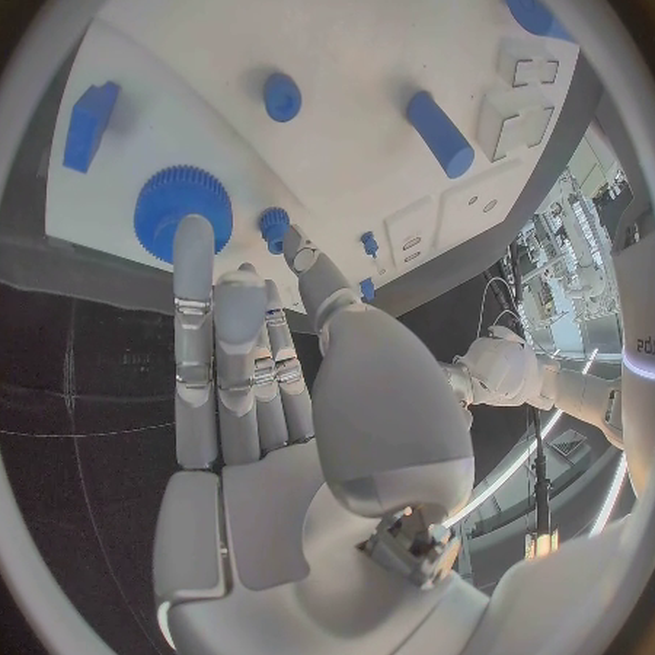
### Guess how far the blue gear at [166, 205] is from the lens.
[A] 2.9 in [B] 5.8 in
[A]

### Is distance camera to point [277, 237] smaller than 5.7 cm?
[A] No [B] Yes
[A]

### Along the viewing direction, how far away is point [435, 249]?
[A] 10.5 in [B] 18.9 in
[A]

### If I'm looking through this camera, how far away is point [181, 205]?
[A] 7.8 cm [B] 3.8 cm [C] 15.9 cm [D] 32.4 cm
[A]

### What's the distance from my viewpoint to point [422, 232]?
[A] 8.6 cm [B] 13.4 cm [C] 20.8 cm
[C]

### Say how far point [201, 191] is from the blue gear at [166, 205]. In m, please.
0.020 m

